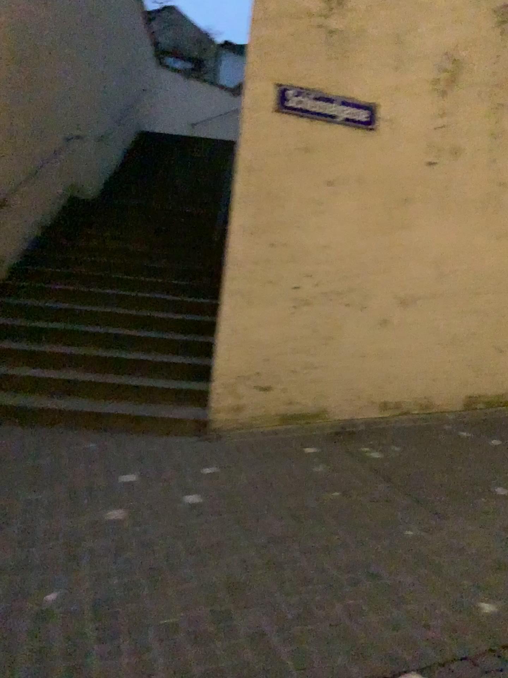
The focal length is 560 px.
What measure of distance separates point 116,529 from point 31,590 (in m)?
0.59

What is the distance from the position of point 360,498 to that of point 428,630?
47.4 inches

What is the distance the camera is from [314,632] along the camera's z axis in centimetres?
222

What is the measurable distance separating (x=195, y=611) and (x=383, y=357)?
9.91ft

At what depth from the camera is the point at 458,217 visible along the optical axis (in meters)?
4.93

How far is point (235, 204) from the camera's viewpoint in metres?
4.48

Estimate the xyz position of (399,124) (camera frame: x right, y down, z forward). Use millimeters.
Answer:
(1225, -1730, 4719)

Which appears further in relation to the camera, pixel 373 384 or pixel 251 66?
pixel 373 384

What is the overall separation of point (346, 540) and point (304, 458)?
115cm

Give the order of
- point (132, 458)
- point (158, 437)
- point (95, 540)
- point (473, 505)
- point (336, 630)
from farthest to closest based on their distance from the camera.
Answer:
point (158, 437), point (132, 458), point (473, 505), point (95, 540), point (336, 630)

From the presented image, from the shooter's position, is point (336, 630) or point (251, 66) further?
point (251, 66)

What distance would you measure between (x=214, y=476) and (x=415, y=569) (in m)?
1.42

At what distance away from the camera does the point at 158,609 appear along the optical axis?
2.31 meters

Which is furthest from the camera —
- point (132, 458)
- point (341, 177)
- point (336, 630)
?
point (341, 177)

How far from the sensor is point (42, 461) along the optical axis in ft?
12.0

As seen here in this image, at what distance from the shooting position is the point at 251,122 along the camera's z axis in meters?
4.49

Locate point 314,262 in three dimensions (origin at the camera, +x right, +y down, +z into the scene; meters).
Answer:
(0.51, -0.57, 4.68)

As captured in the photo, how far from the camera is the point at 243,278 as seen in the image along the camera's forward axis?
4527 millimetres

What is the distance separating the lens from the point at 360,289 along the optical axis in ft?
15.6

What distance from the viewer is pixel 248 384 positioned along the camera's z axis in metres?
4.59

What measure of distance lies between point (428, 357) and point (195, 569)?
3.07 meters

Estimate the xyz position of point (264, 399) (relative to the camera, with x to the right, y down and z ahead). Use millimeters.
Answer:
(95, 559, 4617)
